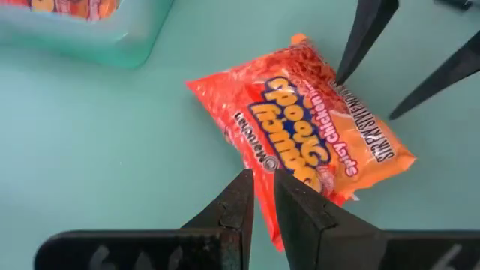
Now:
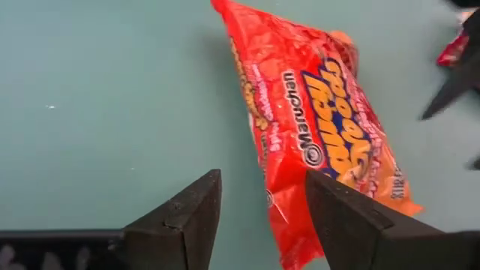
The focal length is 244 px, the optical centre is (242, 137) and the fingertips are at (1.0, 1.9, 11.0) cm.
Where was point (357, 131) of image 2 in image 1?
[307, 129]
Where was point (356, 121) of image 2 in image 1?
[307, 119]
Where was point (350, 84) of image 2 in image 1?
[302, 85]
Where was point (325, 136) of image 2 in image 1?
[278, 145]
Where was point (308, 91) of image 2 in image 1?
[256, 118]
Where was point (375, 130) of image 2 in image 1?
[331, 118]
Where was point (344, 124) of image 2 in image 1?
[296, 127]
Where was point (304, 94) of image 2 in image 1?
[254, 122]
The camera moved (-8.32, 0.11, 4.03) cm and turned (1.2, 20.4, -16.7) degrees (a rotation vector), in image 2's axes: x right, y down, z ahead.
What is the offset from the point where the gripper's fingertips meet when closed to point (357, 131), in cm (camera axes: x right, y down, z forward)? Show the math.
Same point in image 1: (307, 129)
Lens distortion: small
Corrected for the turn = (307, 129) rotated by (-1.2, -20.4, 16.7) degrees = (219, 140)
Parallax in x = 219 - 357 = -138 px
Pixels from centre = 219 - 242 = -23 px
Depth = (focal length * move right - pixels from centre * move ahead) / parallax = (244 * (-8.32) - (-23) * 4.03) / (-138) = (-2030.08 - (-92.69)) / (-138) = -1937.39 / (-138) = 14.0 cm
Right of the camera = (x - centre x) * depth / focal length = (357 - 242) * 14.0 / 244 = 6.6 cm
Down from the camera = (y - centre y) * depth / focal length = (131 - 137) * 14.0 / 244 = -0.3 cm
From the fingertips = (right, down, depth) - fingertips = (6.6, -0.3, 14.0) - (1.0, 1.9, 11.0) = (5.6, -2.2, 3.0) cm
If I closed now, would that point be between the fingertips? no
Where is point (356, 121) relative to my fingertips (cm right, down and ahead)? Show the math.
Same point in image 1: (307, 119)
Lens distortion: small
Corrected for the turn = (307, 119) rotated by (-1.2, -20.4, 16.7) degrees = (221, 131)
Parallax in x = 221 - 356 = -135 px
Pixels from centre = 221 - 242 = -21 px
Depth = (focal length * move right - pixels from centre * move ahead) / parallax = (244 * (-8.32) - (-21) * 4.03) / (-135) = (-2030.08 - (-84.63)) / (-135) = -1945.45 / (-135) = 14.4 cm
Right of the camera = (x - centre x) * depth / focal length = (356 - 242) * 14.4 / 244 = 6.7 cm
Down from the camera = (y - centre y) * depth / focal length = (121 - 137) * 14.4 / 244 = -0.9 cm
From the fingertips = (right, down, depth) - fingertips = (6.7, -0.9, 14.4) - (1.0, 1.9, 11.0) = (5.7, -2.8, 3.4) cm
If I closed now, would that point be between the fingertips? no
